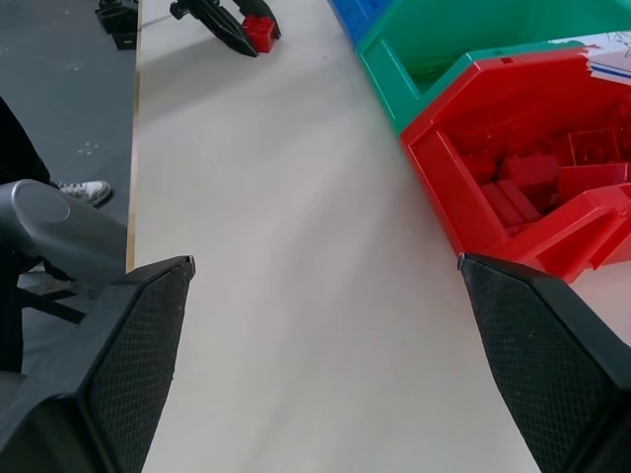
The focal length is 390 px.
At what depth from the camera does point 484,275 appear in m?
0.09

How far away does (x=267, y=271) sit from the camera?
9.43 inches

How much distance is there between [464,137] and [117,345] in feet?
0.79

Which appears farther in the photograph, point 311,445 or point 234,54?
point 234,54

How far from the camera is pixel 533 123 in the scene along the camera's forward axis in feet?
0.84

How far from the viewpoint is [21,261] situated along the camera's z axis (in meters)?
0.42

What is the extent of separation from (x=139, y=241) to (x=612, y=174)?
0.949ft

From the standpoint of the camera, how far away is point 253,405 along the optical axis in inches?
7.54

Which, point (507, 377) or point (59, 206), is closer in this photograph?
point (507, 377)

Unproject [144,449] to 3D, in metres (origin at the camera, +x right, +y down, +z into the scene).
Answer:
(-0.030, 0.039, 0.069)

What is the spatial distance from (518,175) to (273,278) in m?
0.16

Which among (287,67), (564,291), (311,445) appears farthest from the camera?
(287,67)

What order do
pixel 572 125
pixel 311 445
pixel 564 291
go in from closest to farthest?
pixel 564 291, pixel 311 445, pixel 572 125

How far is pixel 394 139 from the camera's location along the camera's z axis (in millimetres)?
306

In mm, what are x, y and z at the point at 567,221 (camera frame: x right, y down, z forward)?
(114, -6, 170)

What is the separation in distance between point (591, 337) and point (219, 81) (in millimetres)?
374

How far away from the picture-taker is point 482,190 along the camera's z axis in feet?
0.75

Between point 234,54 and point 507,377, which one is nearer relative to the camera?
point 507,377

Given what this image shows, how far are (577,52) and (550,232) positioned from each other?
0.437ft

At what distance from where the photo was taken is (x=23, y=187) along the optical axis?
415mm

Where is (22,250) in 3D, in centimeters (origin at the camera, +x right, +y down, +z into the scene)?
(-30.3, 1.7, 41.0)

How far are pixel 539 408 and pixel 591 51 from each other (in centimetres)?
25.3

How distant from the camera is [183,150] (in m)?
0.31
